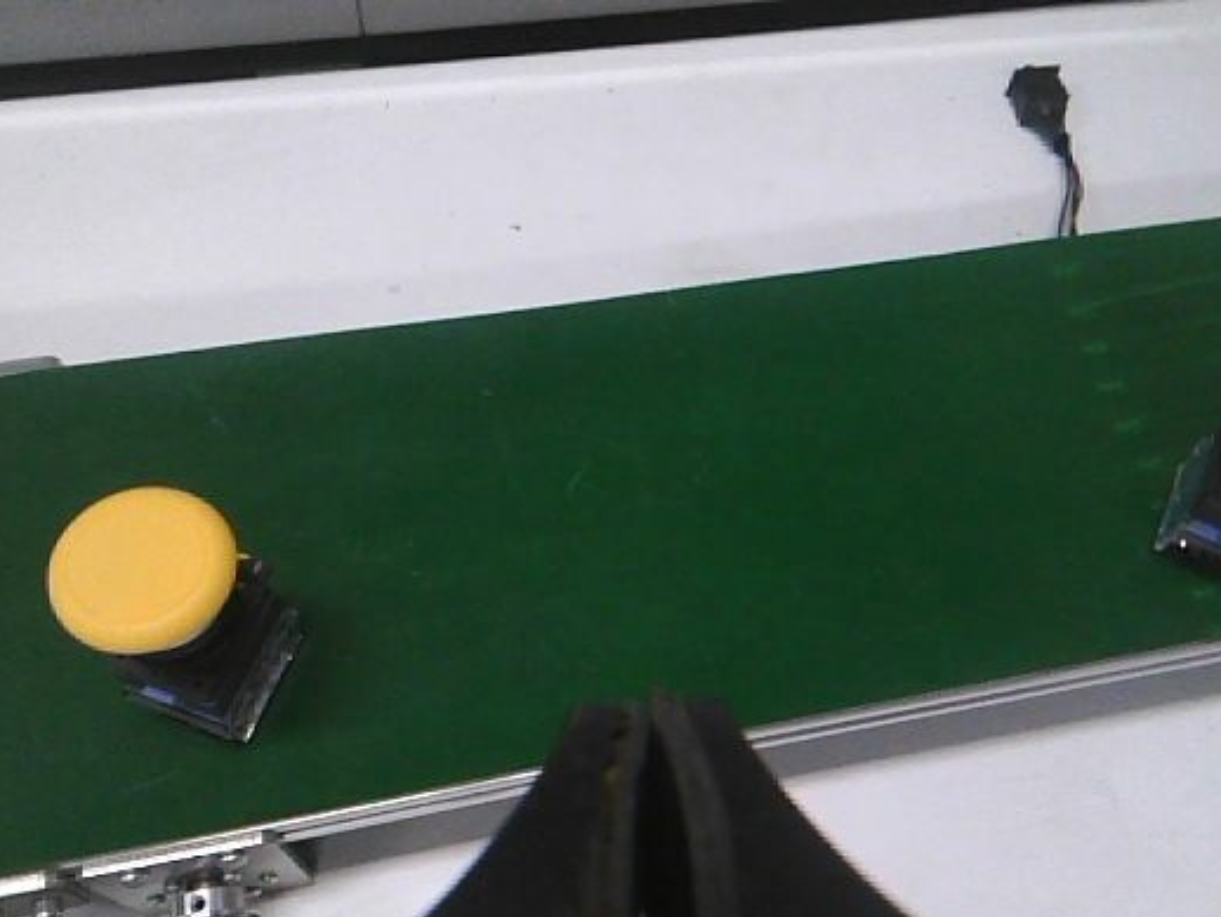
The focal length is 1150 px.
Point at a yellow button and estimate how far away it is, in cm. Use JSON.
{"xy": [144, 564], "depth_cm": 25.1}
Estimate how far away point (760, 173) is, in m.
0.490
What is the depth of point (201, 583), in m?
0.251
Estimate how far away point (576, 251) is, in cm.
46.7
